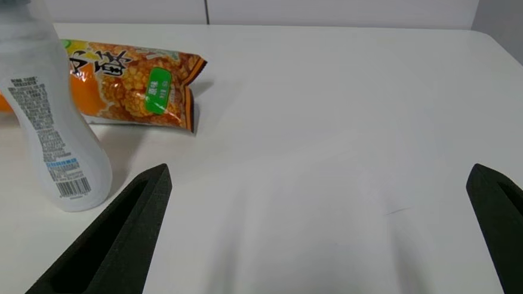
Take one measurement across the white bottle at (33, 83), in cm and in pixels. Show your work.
Actual span ≈ 3.9 cm
Opposite edges: (4, 97), (69, 68)
Span in the image = √((69 − 4)² + (97 − 68)²) = 71 px
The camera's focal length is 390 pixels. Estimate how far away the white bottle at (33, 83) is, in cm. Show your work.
Depth = focal length × actual span ÷ span in the image = 390 × 3.9 ÷ 71 = 21.4 cm
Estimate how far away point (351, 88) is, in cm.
43.6
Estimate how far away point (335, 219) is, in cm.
28.9
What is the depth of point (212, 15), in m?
0.577
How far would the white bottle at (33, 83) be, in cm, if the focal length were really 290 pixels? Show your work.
Depth = focal length × actual span ÷ span in the image = 290 × 3.9 ÷ 71 = 15.9 cm
